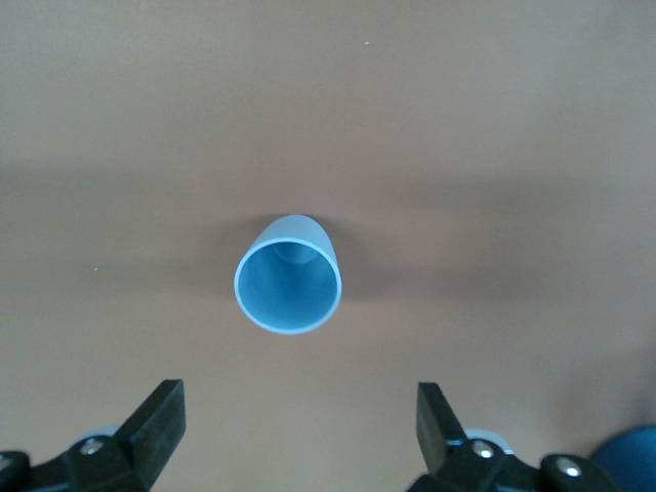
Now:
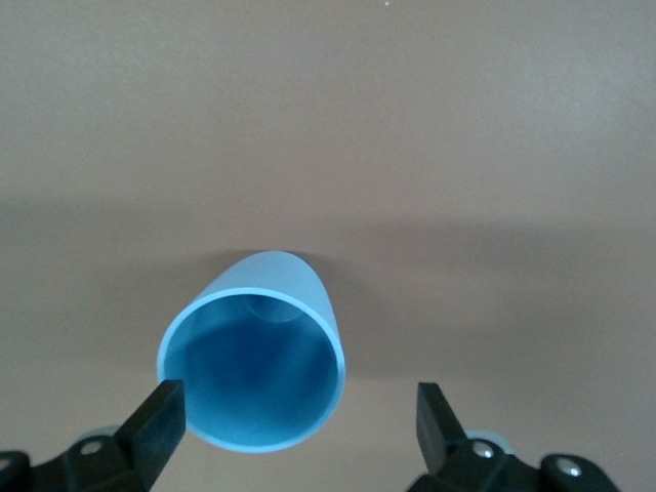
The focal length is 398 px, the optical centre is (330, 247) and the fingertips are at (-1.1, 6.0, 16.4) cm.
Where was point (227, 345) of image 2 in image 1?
[268, 279]
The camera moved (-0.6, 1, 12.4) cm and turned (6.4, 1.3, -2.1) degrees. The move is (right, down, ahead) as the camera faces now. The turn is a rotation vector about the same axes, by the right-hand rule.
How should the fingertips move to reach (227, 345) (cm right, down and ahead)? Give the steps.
In image 1: (268, 279)
Lens distortion: small
Without the rotation = (268, 279) rotated by (-6.4, -1.3, 2.1) degrees = (256, 322)
Shift in x = 256 - 227 = 29 px
Pixels from centre = 256 - 330 = -74 px
Depth = (focal length * move right - pixels from centre * move ahead) / shift = (398 * (-0.6) - (-74) * 12.4) / 29 = (-238.8 - (-917.6)) / 29 = 678.8 / 29 = 23.4 cm
Right of the camera = (x - centre x) * depth / focal length = (227 - 330) * 23.4 / 398 = -6.1 cm
Down from the camera = (y - centre y) * depth / focal length = (345 - 247) * 23.4 / 398 = 5.8 cm
Offset = (right, down, depth) - fingertips = (-6.1, 5.8, 23.4) - (-1.1, 6.0, 16.4) = (-5.0, -0.2, 7.0) cm
Is that point where the fingertips would close? no
